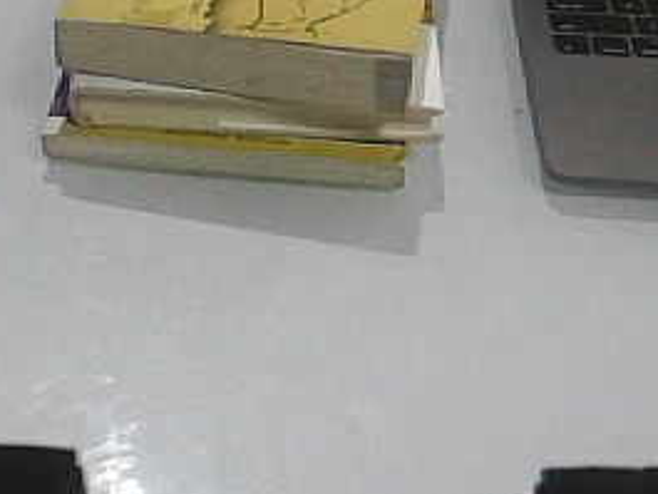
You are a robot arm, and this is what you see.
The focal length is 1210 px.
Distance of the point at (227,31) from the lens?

It's about 48.1 centimeters away.

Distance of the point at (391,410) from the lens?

It's about 43.3 centimeters away.

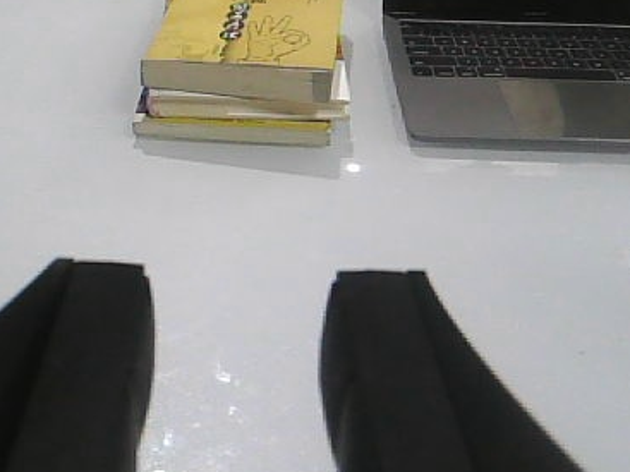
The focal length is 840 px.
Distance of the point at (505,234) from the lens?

It's about 58.6 centimeters away.

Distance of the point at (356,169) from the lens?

It's about 63.0 centimeters away.

